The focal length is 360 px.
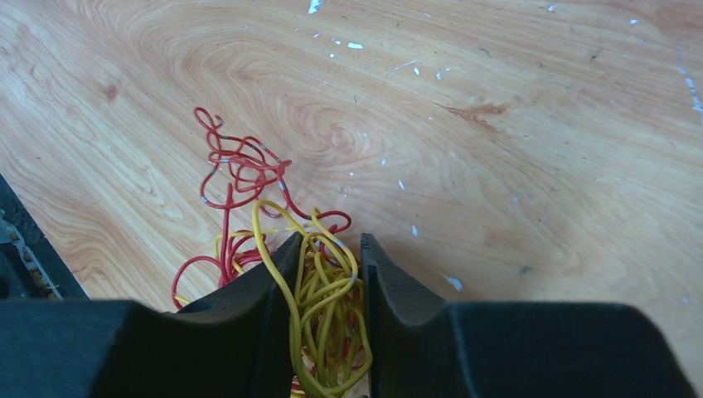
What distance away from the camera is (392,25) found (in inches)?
6.96

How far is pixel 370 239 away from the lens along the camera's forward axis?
137 mm

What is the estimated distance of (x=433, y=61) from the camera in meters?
0.164

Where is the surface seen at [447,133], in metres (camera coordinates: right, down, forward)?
(0.043, -0.028, 0.154)

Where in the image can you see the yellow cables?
[324, 307]

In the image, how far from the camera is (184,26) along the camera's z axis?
245mm

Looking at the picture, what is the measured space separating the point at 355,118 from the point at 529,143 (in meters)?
0.078

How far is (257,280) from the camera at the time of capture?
0.093 m

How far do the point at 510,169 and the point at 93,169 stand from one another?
0.892ft

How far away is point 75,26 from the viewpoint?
1.011 feet

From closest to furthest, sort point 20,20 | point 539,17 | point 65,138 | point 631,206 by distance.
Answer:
point 631,206
point 539,17
point 65,138
point 20,20

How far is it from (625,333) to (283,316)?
77mm

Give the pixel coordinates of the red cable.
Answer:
(246, 163)

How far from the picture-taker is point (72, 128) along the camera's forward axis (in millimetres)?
276

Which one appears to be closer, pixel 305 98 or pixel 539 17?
pixel 539 17

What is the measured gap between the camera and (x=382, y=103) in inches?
6.69

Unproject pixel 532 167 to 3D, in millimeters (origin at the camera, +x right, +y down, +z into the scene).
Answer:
(71, -11, 137)

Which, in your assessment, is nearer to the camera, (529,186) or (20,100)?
(529,186)

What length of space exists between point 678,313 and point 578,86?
8.5 centimetres
